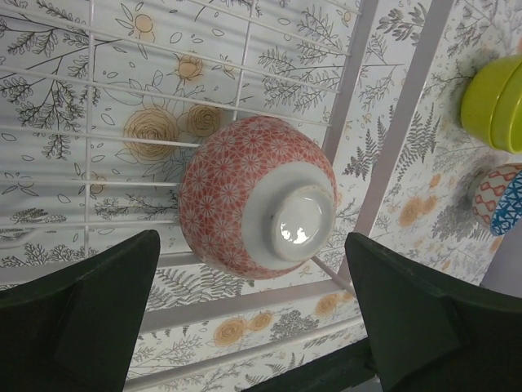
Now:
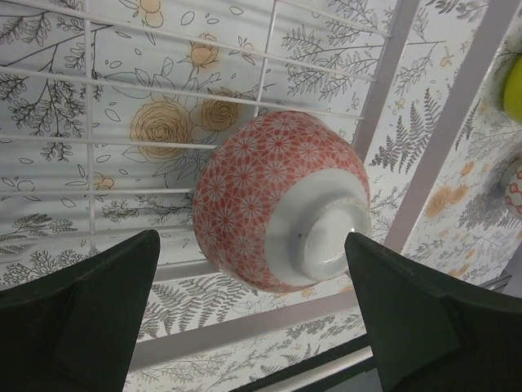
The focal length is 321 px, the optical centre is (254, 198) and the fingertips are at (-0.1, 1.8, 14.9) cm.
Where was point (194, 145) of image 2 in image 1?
[180, 143]
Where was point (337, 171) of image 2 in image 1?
[304, 164]
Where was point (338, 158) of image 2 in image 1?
[305, 153]
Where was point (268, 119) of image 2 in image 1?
[245, 122]
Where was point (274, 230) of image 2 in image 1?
[250, 213]
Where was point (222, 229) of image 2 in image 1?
[204, 215]
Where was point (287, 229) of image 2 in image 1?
[261, 212]
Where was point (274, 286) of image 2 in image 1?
[251, 269]
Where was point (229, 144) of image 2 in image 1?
[211, 142]
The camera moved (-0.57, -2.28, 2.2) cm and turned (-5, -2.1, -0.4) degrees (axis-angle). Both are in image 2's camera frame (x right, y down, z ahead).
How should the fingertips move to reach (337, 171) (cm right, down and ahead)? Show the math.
Same point in image 1: (304, 164)
Lens distortion: small
With the camera's turn undone = (304, 164) rotated by (5, 2.1, 0.4) degrees = (317, 135)
Parallax in y = 135 - 171 = -36 px
Pixels from centre = 135 - 198 = -63 px
Depth = (focal length * move down - pixels from centre * move ahead) / parallax = (321 * (-2.28) - (-63) * 2.2) / (-36) = (-731.88 - (-138.6)) / (-36) = -593.28 / (-36) = 16.5 cm
Right of the camera = (x - centre x) * depth / focal length = (337 - 254) * 16.5 / 321 = 4.3 cm
Down from the camera = (y - centre y) * depth / focal length = (171 - 198) * 16.5 / 321 = -1.4 cm
From the fingertips = (right, down, depth) - fingertips = (4.3, -1.4, 16.5) - (-0.1, 1.8, 14.9) = (4.4, -3.2, 1.6) cm
Would closing now pinch that exact spot? no
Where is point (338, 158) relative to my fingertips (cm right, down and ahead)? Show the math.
Same point in image 1: (305, 153)
Lens distortion: small
With the camera's turn undone = (305, 153) rotated by (5, 2.1, 0.4) degrees = (319, 124)
Parallax in y = 124 - 158 = -34 px
Pixels from centre = 124 - 198 = -74 px
Depth = (focal length * move down - pixels from centre * move ahead) / parallax = (321 * (-2.28) - (-74) * 2.2) / (-34) = (-731.88 - (-162.8)) / (-34) = -569.08 / (-34) = 16.7 cm
Right of the camera = (x - centre x) * depth / focal length = (338 - 254) * 16.7 / 321 = 4.4 cm
Down from the camera = (y - centre y) * depth / focal length = (158 - 198) * 16.7 / 321 = -2.1 cm
From the fingertips = (right, down, depth) - fingertips = (4.4, -2.1, 16.7) - (-0.1, 1.8, 14.9) = (4.5, -3.9, 1.8) cm
Would closing now pinch that exact spot? no
